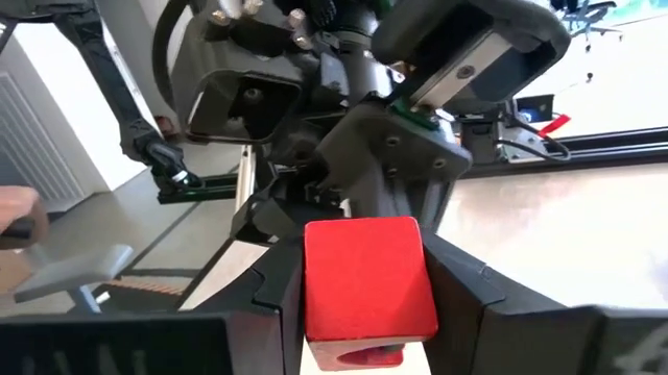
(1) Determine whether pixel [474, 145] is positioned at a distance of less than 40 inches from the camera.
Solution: yes
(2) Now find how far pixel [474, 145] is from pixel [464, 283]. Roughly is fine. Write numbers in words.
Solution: eighteen inches
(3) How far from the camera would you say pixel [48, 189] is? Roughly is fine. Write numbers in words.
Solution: one hundred forty inches
